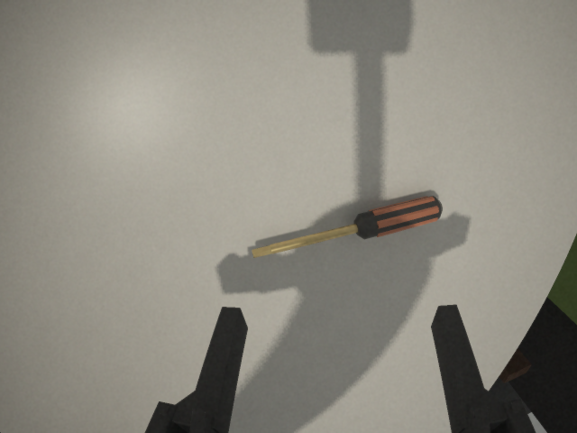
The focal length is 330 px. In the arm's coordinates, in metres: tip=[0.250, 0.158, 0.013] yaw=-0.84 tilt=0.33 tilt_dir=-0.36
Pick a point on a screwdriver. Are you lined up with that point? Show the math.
Screwdriver: pixel (370, 224)
Going straight down, the gripper lands at: (309, 251)
Offset right in the picture ≈ 0.031 m
Offset up in the picture ≈ 0.020 m
Picture right, in the arm's axes = (cos(yaw), sin(yaw)) = (cos(-0.84), sin(-0.84)) = (0.667, -0.745)
Picture up, in the arm's axes = (-sin(yaw), cos(yaw)) = (0.745, 0.667)
Move = offset right × picture right + offset up × picture up = 0.031 × (0.667, -0.745) + 0.020 × (0.745, 0.667) = (0.036, -0.010) m
Goal = tip + move = (0.250, 0.158) + (0.036, -0.010) = (0.286, 0.148) m
Length of the move = √(0.036² + (-0.010)²) = 0.037 m
Lined up (within 0.02 m)? 0.037 ≥ 0.02, so no
